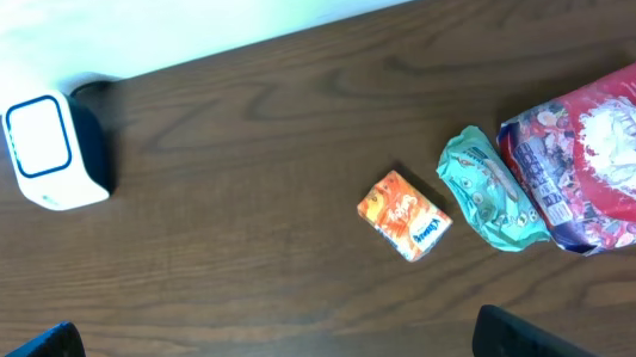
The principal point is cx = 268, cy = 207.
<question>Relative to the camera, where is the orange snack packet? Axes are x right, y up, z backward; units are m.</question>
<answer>(0.119, -0.001, -0.363)</answer>
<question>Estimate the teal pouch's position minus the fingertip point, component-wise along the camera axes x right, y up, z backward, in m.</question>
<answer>(0.202, 0.025, -0.235)</answer>
